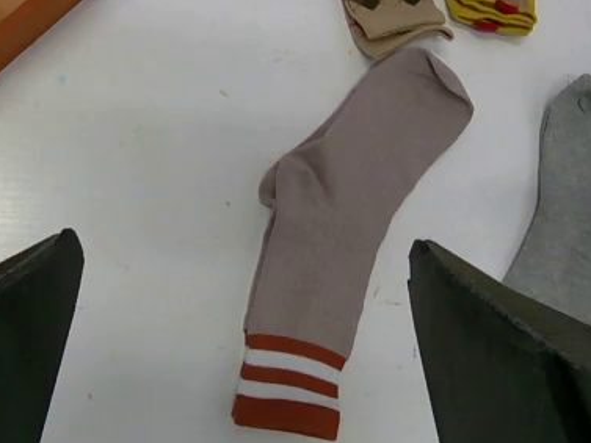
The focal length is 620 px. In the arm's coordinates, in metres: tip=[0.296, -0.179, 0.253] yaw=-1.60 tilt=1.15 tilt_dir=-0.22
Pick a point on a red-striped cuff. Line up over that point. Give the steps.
Red-striped cuff: at (289, 385)
Spot straight below the gripper: (101, 291)
Gap right in the image ≈ 0.120 m
Gap up in the image ≈ -0.056 m
Image right, in the arm's axes = (cos(yaw), sin(yaw)) = (cos(-1.60), sin(-1.60)) = (-0.029, -1.000)
Image up, in the arm's axes = (-sin(yaw), cos(yaw)) = (1.000, -0.029)
Move = gap right · image right + gap up · image up = 0.120 · (-0.029, -1.000) + (-0.056) · (1.000, -0.029) = (-0.059, -0.118) m
Target = tip + move = (0.296, -0.179) + (-0.059, -0.118) = (0.237, -0.297) m
Distance to move = √((-0.059)² + (-0.118)²) = 0.132 m
Lined up already (within 0.02 m)? 0.132 ≥ 0.02, so no
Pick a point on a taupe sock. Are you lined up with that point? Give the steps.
Taupe sock: at (334, 193)
Spot straight below the gripper: (101, 291)
Gap right in the image ≈ 0.147 m
Gap up in the image ≈ 0.070 m
Image right, in the arm's axes = (cos(yaw), sin(yaw)) = (cos(-1.60), sin(-1.60)) = (-0.029, -1.000)
Image up, in the arm's axes = (-sin(yaw), cos(yaw)) = (1.000, -0.029)
Move = gap right · image right + gap up · image up = 0.147 · (-0.029, -1.000) + 0.070 · (1.000, -0.029) = (0.066, -0.149) m
Target = tip + move = (0.296, -0.179) + (0.066, -0.149) = (0.362, -0.328) m
Distance to move = √(0.066² + (-0.149)²) = 0.163 m
Lined up (within 0.02 m)? 0.163 ≥ 0.02, so no
